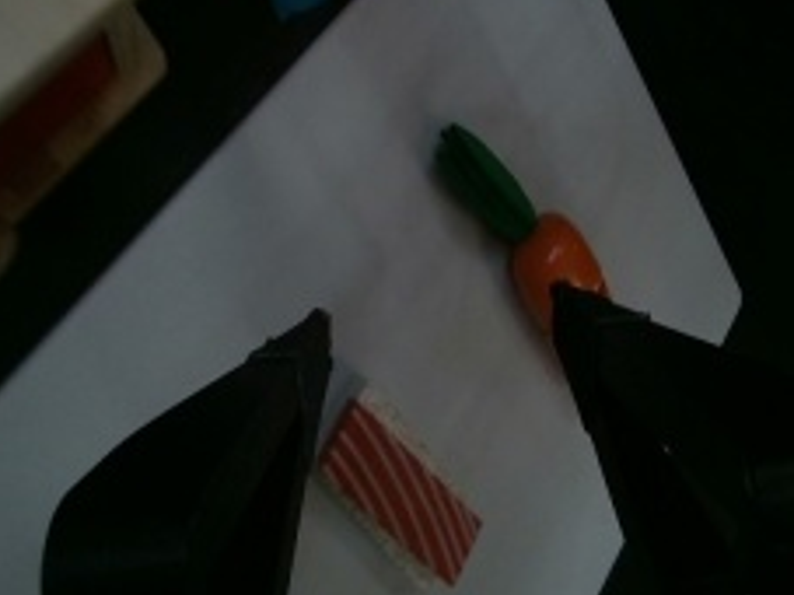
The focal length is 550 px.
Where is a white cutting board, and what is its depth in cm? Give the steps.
Location: (494, 19)
Endpoints: (189, 183), (608, 565)
Size in pixels = √((608 − 189)² + (565 − 183)²) = 567 px
True size ≈ 25.0 cm
Distance = focal length × true size ÷ size in pixels = 550 × 25.0 ÷ 567 = 24.3 cm
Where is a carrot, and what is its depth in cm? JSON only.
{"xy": [547, 246], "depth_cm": 23.7}
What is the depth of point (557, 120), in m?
0.272
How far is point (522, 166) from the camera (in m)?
0.265
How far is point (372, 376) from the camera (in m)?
0.237
